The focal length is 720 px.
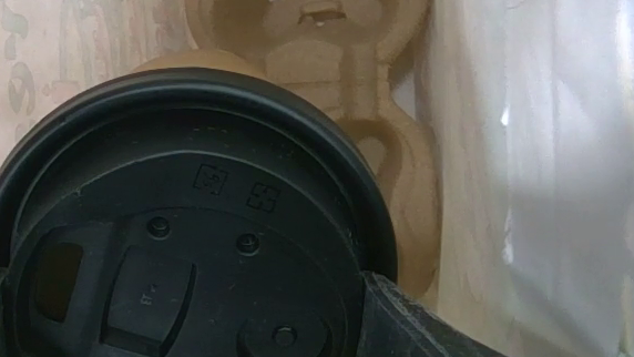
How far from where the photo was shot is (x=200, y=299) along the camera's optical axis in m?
0.139

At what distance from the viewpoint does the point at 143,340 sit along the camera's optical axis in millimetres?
140

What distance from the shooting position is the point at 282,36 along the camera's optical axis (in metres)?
0.345

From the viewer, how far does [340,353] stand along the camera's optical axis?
147mm

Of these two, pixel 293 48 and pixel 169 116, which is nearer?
pixel 169 116

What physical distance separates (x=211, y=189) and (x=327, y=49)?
0.212 m

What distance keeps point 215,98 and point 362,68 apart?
0.642 ft

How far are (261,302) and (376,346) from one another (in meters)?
0.023

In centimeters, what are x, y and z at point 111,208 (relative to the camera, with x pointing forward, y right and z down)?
(12.7, -3.8, 0.6)

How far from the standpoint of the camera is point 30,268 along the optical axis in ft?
0.424

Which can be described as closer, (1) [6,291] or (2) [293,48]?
(1) [6,291]

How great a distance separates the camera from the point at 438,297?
11.85 inches

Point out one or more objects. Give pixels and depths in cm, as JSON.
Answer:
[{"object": "takeout coffee", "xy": [190, 195], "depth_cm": 13.0}]

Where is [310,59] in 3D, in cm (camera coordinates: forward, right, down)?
(33.4, -0.4, -5.4)

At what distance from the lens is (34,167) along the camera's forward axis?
0.440 feet

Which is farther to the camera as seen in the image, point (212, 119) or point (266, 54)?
point (266, 54)

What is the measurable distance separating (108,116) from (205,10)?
7.85 inches

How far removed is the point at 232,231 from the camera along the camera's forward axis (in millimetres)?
134
